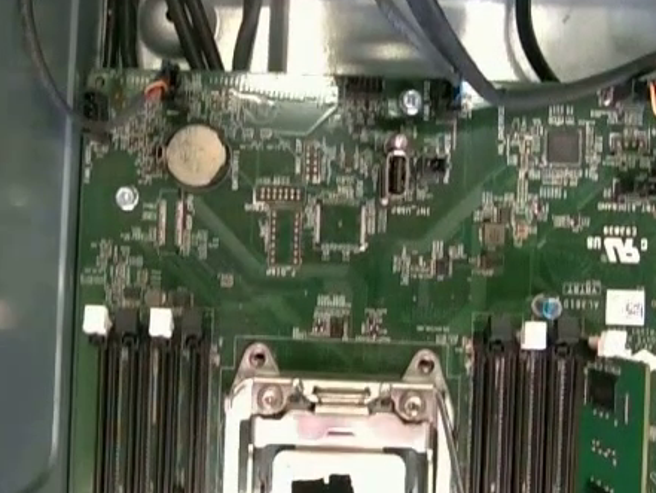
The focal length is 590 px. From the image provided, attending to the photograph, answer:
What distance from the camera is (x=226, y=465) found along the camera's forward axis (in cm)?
19.1

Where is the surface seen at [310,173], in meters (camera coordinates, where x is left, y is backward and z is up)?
(0.006, -0.199, 0.024)

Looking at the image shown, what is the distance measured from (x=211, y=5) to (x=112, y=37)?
3.8 centimetres

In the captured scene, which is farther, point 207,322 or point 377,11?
point 377,11

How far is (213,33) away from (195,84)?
0.096ft

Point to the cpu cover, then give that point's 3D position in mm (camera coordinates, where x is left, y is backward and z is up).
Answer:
(330,404), at (-1, -190, -51)

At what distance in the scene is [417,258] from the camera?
0.200 m

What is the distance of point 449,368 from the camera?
0.649 feet

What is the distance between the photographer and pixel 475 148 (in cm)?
20.2

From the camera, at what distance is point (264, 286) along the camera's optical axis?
0.197m

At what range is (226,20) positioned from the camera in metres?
0.218

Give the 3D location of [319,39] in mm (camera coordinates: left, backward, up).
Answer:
(3, -216, 75)

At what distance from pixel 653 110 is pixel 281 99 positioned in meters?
0.117

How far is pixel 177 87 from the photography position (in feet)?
0.610

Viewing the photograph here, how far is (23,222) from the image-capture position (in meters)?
0.161

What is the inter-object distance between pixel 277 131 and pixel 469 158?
0.213 ft

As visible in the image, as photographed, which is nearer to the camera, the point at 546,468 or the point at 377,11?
the point at 546,468
